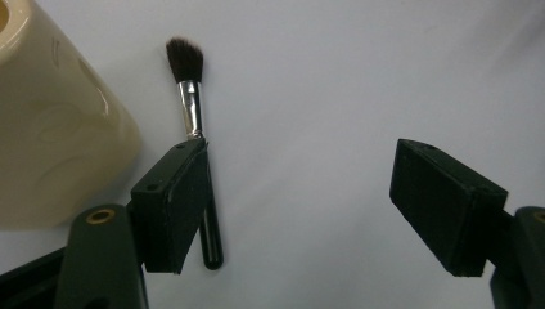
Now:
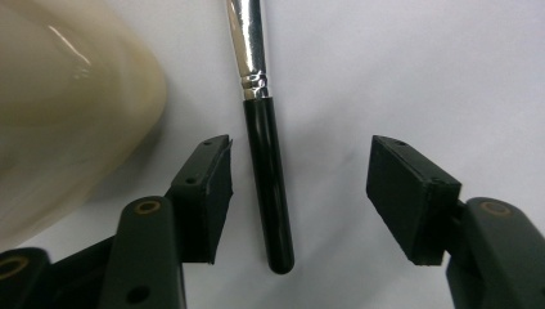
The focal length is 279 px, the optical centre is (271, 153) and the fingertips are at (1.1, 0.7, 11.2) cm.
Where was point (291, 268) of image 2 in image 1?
[221, 263]
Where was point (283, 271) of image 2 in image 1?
[214, 266]
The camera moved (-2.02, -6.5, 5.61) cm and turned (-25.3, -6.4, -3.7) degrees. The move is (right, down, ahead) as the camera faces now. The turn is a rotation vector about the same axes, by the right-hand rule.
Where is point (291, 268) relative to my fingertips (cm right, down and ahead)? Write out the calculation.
Match in image 1: (221, 263)
Lens distortion: small
Corrected for the turn = (221, 263) rotated by (25.3, 6.4, 3.7) degrees = (253, 132)
Disparity in y = 132 - 268 = -136 px
Pixels from centre = 132 - 153 = -21 px
Depth = (focal length * move down - pixels from centre * move ahead) / disparity = (279 * (-6.5) - (-21) * 5.61) / (-136) = (-1813.5 - (-117.81)) / (-136) = -1695.69 / (-136) = 12.5 cm
Right of the camera = (x - centre x) * depth / focal length = (291 - 271) * 12.5 / 279 = 0.9 cm
Down from the camera = (y - centre y) * depth / focal length = (268 - 153) * 12.5 / 279 = 5.2 cm
From the fingertips = (right, down, depth) - fingertips = (0.9, 5.2, 12.5) - (1.1, 0.7, 11.2) = (-0.2, 4.5, 1.3) cm
Is that point where the fingertips would close? no
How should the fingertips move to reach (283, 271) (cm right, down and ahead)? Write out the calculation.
Match in image 1: (214, 266)
Lens distortion: small
Corrected for the turn = (214, 266) rotated by (25.3, 6.4, 3.7) degrees = (246, 134)
Disparity in y = 134 - 271 = -137 px
Pixels from centre = 134 - 153 = -19 px
Depth = (focal length * move down - pixels from centre * move ahead) / disparity = (279 * (-6.5) - (-19) * 5.61) / (-137) = (-1813.5 - (-106.59)) / (-137) = -1706.91 / (-137) = 12.5 cm
Right of the camera = (x - centre x) * depth / focal length = (283 - 271) * 12.5 / 279 = 0.5 cm
Down from the camera = (y - centre y) * depth / focal length = (271 - 153) * 12.5 / 279 = 5.3 cm
From the fingertips = (right, down, depth) - fingertips = (0.5, 5.3, 12.5) - (1.1, 0.7, 11.2) = (-0.6, 4.6, 1.3) cm
Is that point where the fingertips would close? no
